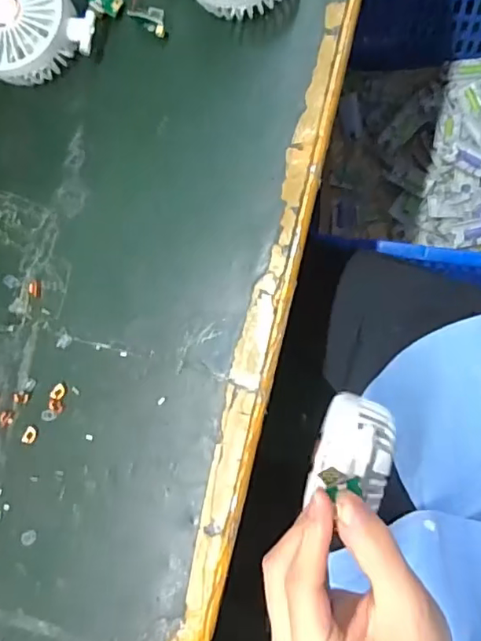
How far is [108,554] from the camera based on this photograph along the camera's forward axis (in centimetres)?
44.0

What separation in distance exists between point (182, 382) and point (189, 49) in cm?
26.4

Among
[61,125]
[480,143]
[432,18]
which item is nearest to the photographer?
[61,125]

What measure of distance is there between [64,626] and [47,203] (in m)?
0.331

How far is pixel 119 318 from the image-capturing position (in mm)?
442

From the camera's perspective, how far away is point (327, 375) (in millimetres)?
550

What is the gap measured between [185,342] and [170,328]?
0.054ft

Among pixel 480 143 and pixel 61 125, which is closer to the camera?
pixel 61 125

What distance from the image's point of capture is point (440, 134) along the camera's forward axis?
969 mm

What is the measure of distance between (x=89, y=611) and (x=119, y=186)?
1.083ft

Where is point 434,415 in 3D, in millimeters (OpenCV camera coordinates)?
(169, 83, 476)

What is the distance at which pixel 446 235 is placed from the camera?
3.191ft

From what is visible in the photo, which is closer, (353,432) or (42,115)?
(353,432)

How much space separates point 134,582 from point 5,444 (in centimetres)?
14.8

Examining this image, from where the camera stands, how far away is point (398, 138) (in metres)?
1.000

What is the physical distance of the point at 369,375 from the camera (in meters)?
0.520

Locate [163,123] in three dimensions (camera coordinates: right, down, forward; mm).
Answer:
(-62, -158, 440)

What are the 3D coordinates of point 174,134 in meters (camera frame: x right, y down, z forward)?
(-0.052, -0.149, 0.439)

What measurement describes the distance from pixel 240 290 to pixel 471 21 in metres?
0.732

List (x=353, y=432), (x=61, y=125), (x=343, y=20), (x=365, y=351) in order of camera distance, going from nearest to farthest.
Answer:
(x=353, y=432) < (x=343, y=20) < (x=61, y=125) < (x=365, y=351)

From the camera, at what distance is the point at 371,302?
0.518 meters

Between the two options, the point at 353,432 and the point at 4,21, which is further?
the point at 4,21

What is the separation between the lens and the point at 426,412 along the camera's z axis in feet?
1.577
